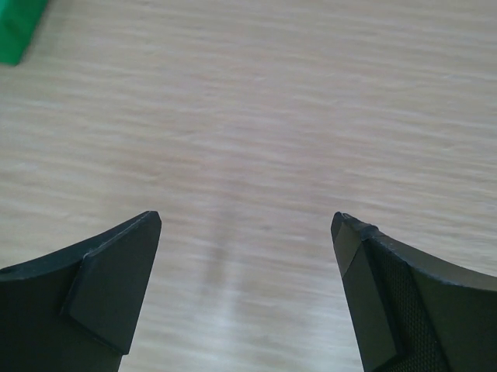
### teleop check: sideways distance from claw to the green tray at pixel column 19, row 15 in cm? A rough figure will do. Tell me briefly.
Should be 30 centimetres to the left.

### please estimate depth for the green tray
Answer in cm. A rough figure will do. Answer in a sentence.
The green tray sits about 39 centimetres away.

